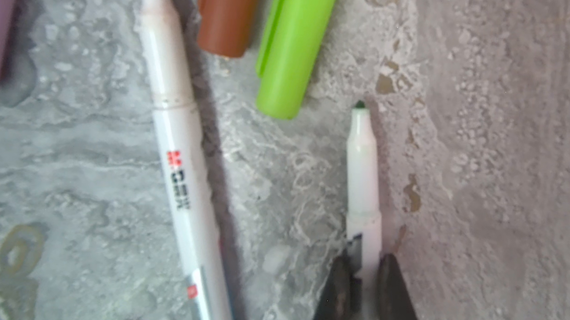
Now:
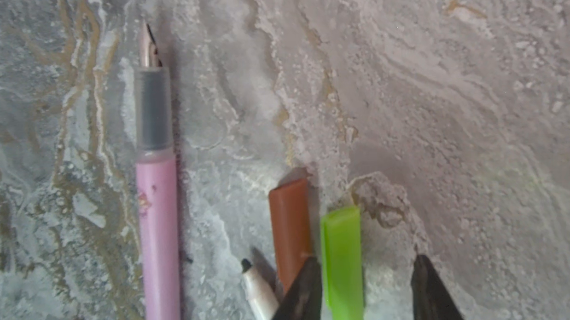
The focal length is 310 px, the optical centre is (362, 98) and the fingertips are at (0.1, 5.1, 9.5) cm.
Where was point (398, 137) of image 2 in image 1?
out of view
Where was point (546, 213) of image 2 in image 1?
[553, 59]
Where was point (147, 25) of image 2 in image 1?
out of view
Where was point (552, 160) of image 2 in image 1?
out of view
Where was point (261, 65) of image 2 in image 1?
out of view
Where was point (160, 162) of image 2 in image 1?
out of view
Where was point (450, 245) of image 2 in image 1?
[437, 57]
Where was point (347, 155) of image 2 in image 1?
out of view
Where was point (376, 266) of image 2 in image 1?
[338, 50]
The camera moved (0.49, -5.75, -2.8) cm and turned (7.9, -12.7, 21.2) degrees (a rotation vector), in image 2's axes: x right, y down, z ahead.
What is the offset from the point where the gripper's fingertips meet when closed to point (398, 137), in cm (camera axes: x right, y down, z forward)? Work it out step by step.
Match in image 1: out of view, so can't triangulate
Depth ≈ 10.7 cm
Right of the camera = (x - centre x) * depth / focal length = (398 - 362) * 10.7 / 310 = 1.2 cm
Down from the camera = (y - centre y) * depth / focal length = (137 - 98) * 10.7 / 310 = 1.3 cm
Offset = (right, down, depth) - fingertips = (1.2, 1.3, 10.7) - (0.1, 5.1, 9.5) = (1.1, -3.8, 1.2) cm
If I closed now, would that point be between the fingertips? no
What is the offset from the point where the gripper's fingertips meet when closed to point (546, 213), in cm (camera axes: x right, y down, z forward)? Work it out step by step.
Match in image 1: (553, 59)
Lens distortion: small
Without the rotation = (553, 59) rotated by (-7.9, 12.7, -21.2) degrees = (631, 8)
Shift in y = 8 - 213 = -205 px
Pixels from centre = 8 - 98 = -90 px
Depth = (focal length * move down - pixels from centre * move ahead) / shift = (310 * (-5.75) - (-90) * (-2.8)) / (-205) = (-1782.5 - 252) / (-205) = -2034.5 / (-205) = 9.9 cm
Right of the camera ≈ 5.9 cm
Down from the camera ≈ 3.4 cm
Offset = (right, down, depth) - fingertips = (5.9, 3.4, 9.9) - (0.1, 5.1, 9.5) = (5.8, -1.7, 0.4) cm
If I closed now, would that point be between the fingertips? no
